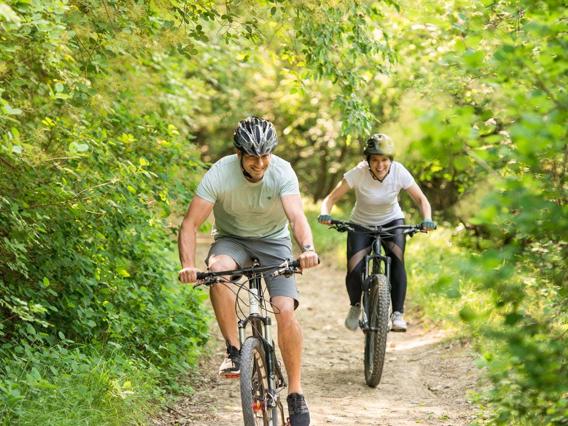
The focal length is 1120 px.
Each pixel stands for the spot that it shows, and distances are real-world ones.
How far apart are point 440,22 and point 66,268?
430 centimetres

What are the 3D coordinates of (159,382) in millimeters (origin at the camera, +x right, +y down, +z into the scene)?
(-1017, 1380, 9145)

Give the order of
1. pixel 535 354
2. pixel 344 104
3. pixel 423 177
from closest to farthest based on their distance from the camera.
pixel 535 354, pixel 344 104, pixel 423 177

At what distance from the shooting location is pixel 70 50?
810 cm

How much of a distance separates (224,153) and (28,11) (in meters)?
43.6

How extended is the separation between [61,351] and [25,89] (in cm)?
246

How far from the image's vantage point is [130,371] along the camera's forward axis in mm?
8419

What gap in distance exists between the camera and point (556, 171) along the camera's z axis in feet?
16.1

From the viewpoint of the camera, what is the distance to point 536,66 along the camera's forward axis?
436 centimetres

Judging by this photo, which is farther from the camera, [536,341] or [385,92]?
[385,92]

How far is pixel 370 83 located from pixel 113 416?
15317 mm

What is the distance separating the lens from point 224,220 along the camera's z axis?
8052 mm

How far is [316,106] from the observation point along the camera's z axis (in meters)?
38.0

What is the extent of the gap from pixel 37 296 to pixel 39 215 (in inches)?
40.3

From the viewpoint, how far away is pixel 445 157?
12.5ft

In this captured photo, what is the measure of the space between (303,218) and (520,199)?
389 cm

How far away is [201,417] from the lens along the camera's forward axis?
8.81m

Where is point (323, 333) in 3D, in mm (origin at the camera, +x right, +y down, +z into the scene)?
(527, 1595, 14849)

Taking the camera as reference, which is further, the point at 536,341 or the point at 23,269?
the point at 23,269

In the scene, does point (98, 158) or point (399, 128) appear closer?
point (399, 128)

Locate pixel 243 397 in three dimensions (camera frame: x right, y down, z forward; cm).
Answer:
(-23, 103, 623)

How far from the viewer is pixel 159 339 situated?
33.0ft

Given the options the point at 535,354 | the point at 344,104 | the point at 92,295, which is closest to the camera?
the point at 535,354
